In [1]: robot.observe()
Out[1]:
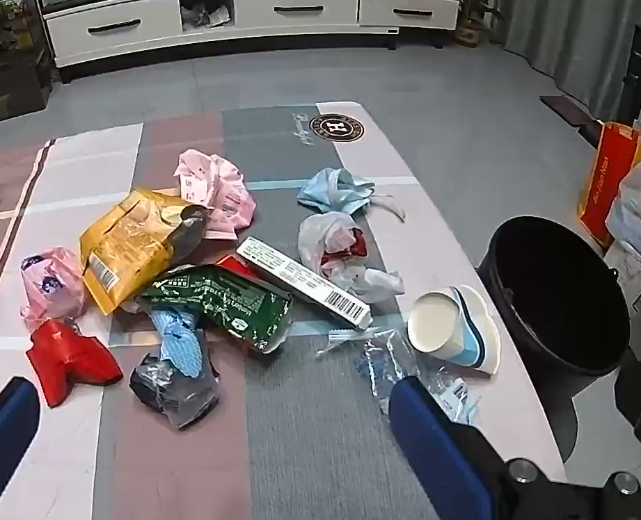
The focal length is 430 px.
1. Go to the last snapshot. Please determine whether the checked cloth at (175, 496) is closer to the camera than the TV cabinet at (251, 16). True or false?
True
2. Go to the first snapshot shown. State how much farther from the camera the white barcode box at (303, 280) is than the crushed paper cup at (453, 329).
5.4cm
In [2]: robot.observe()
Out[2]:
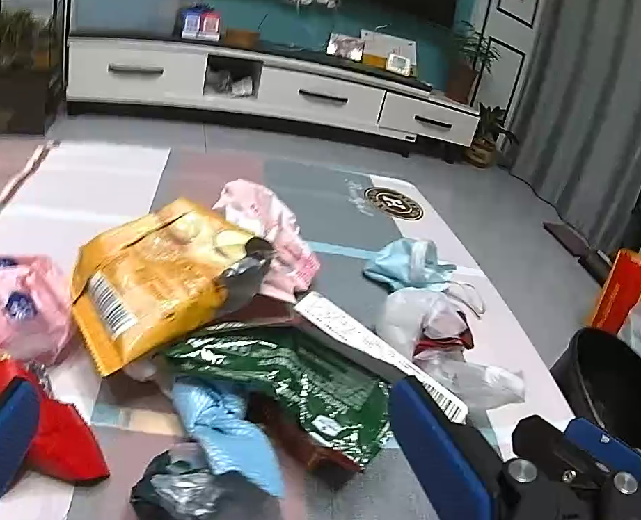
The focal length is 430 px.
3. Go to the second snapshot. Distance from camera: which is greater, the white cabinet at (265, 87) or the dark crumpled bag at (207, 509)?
The white cabinet
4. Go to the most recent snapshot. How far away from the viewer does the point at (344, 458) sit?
18.8cm
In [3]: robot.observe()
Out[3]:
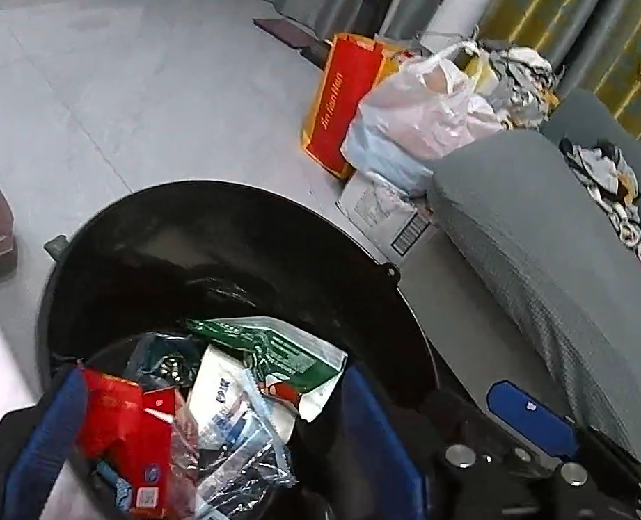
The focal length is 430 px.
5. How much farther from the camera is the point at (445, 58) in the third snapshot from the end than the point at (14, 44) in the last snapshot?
112.4cm
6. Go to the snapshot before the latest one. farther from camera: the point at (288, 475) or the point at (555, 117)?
The point at (555, 117)
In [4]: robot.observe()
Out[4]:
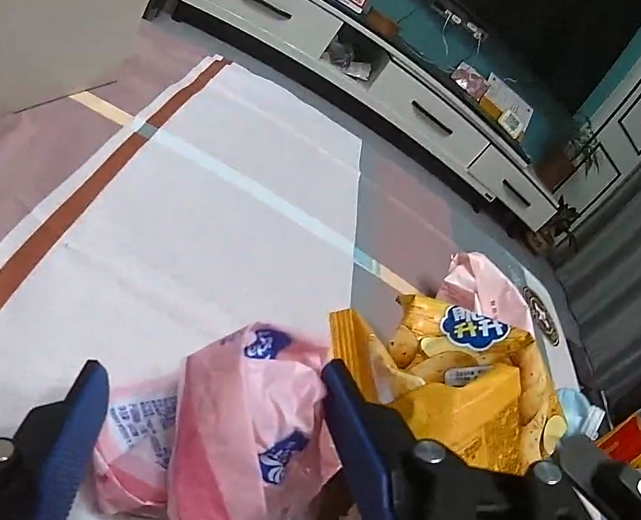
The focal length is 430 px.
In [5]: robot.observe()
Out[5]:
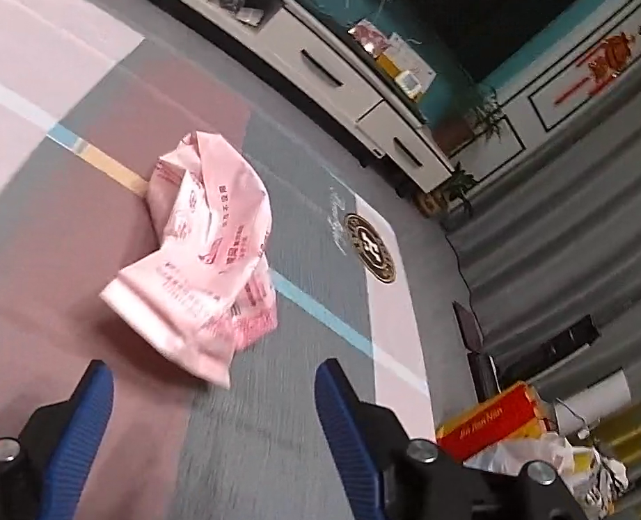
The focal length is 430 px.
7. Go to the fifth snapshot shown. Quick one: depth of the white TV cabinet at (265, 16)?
149.6cm
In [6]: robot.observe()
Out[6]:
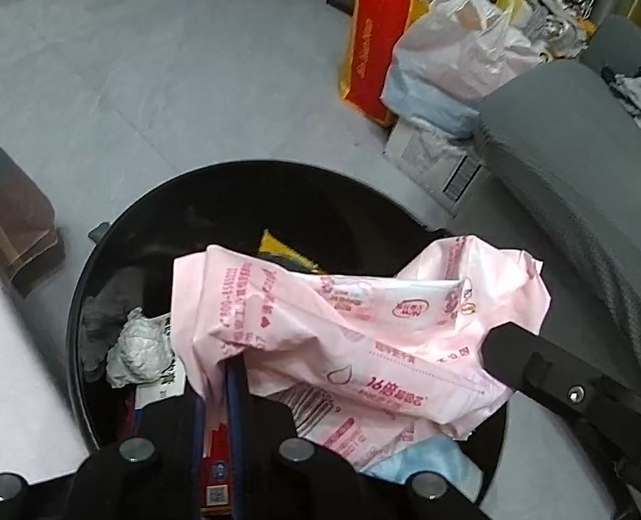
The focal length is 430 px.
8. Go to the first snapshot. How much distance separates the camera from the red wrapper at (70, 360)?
28.9cm
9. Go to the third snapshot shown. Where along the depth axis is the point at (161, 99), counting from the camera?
100.6cm
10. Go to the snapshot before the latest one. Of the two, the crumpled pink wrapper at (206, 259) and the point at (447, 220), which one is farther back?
The point at (447, 220)
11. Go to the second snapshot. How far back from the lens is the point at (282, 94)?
178.0cm
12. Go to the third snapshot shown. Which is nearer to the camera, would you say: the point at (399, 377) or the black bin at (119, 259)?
The black bin at (119, 259)
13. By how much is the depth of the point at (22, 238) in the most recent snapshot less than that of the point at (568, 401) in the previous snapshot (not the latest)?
109.9cm
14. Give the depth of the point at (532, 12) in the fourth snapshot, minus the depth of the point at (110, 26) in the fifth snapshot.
128.9cm
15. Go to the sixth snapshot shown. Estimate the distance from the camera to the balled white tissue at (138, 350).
21.6cm
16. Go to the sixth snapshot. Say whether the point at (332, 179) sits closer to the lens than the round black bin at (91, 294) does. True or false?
False
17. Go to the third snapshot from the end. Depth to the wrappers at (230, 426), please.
9.4cm
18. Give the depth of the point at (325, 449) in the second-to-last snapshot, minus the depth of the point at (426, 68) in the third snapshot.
-51.0cm
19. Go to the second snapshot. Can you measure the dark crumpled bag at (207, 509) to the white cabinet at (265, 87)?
181.4cm
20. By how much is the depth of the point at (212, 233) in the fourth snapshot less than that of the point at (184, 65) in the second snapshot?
136.2cm
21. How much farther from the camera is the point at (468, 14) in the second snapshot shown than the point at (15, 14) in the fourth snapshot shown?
190.4cm
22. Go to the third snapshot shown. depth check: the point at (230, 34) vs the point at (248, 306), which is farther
The point at (230, 34)
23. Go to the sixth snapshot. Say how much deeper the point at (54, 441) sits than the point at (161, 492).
6.5cm
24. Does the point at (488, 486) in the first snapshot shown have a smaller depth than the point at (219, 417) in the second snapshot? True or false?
True
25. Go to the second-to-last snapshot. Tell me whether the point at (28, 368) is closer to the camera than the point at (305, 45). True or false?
True
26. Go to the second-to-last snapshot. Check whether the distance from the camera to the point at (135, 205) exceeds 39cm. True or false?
False
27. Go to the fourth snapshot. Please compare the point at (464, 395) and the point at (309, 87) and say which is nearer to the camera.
The point at (464, 395)
